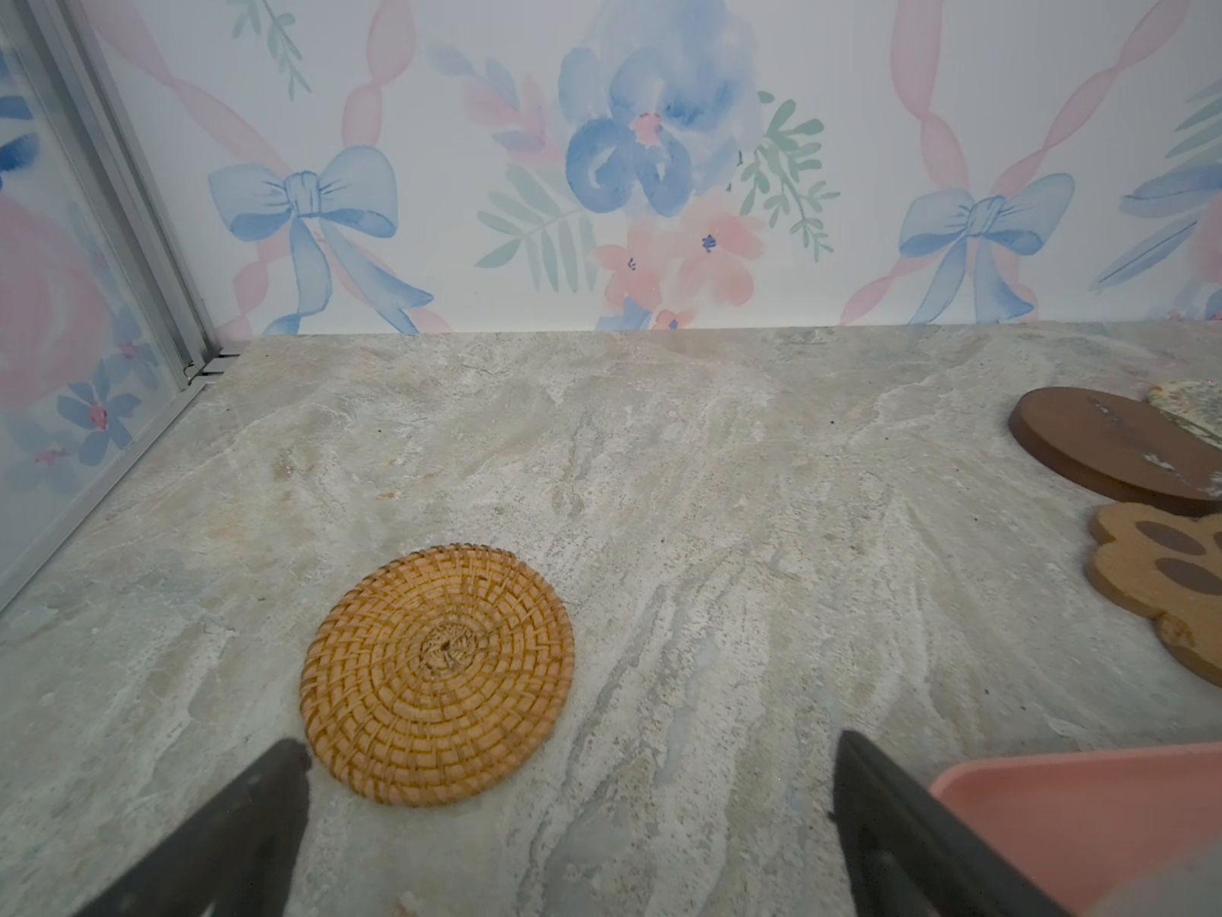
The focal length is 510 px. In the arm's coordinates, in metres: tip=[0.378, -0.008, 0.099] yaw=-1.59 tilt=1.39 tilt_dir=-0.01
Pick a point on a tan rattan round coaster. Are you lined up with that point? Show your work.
Tan rattan round coaster: at (438, 670)
Going straight down, the gripper lands at: (567, 914)
Gap right in the picture: about -0.051 m
Gap up in the picture: about 0.070 m
Picture right, in the arm's axes = (cos(yaw), sin(yaw)) = (cos(-1.59), sin(-1.59)) = (-0.019, -1.000)
Picture up, in the arm's axes = (-sin(yaw), cos(yaw)) = (1.000, -0.019)
Move = gap right * picture right + gap up * picture up = -0.051 * (-0.019, -1.000) + 0.070 * (1.000, -0.019) = (0.071, 0.050) m
Target = tip + move = (0.378, -0.008) + (0.071, 0.050) = (0.449, 0.042) m
Distance to move = sqrt(0.071^2 + 0.050^2) = 0.087 m
Lined up (within 0.02 m)? 0.087 >= 0.02, so no
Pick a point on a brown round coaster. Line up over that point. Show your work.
Brown round coaster: at (1100, 437)
Going straight down, the gripper lands at: (567, 914)
Gap right in the picture: about 0.313 m
Gap up in the picture: about 0.204 m
Picture right, in the arm's axes = (cos(yaw), sin(yaw)) = (cos(-1.59), sin(-1.59)) = (-0.019, -1.000)
Picture up, in the arm's axes = (-sin(yaw), cos(yaw)) = (1.000, -0.019)
Move = gap right * picture right + gap up * picture up = 0.313 * (-0.019, -1.000) + 0.204 * (1.000, -0.019) = (0.198, -0.317) m
Target = tip + move = (0.378, -0.008) + (0.198, -0.317) = (0.576, -0.325) m
Distance to move = sqrt(0.198^2 + (-0.317)^2) = 0.374 m
Lined up before moving (within 0.02 m)? 0.374 >= 0.02, so no
